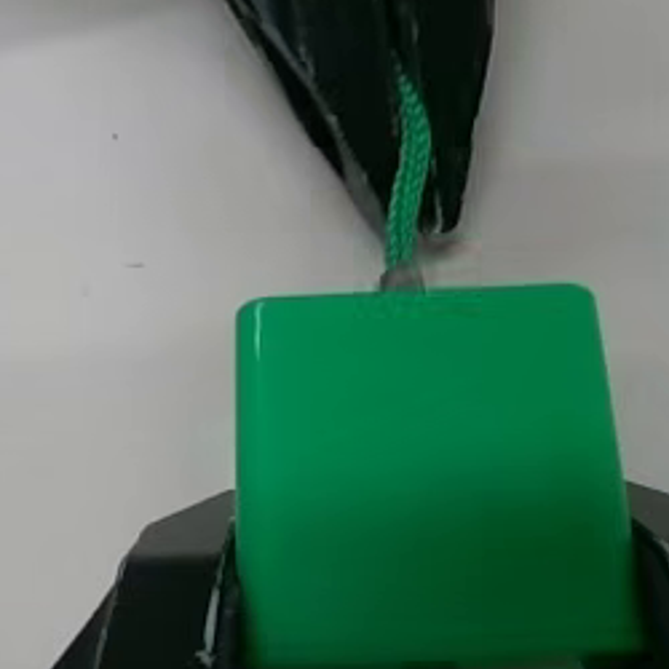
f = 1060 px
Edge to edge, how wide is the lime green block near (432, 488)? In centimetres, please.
2.8 centimetres
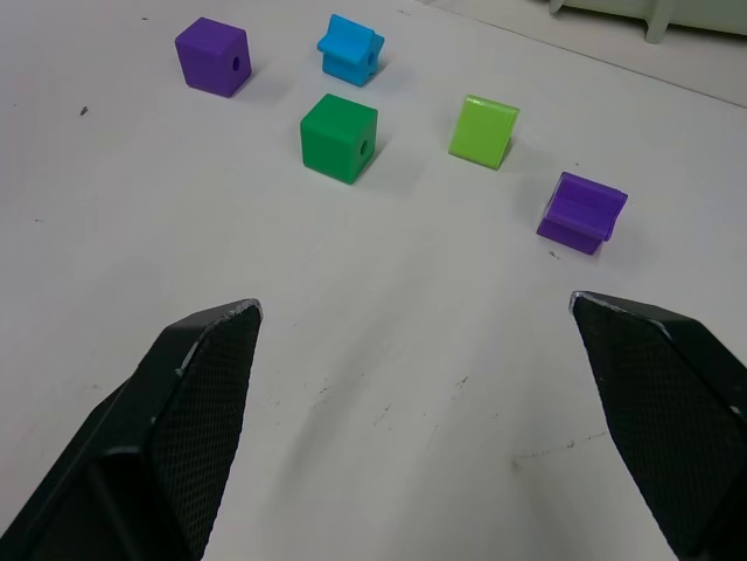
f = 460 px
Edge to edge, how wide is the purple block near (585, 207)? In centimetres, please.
3.2 centimetres
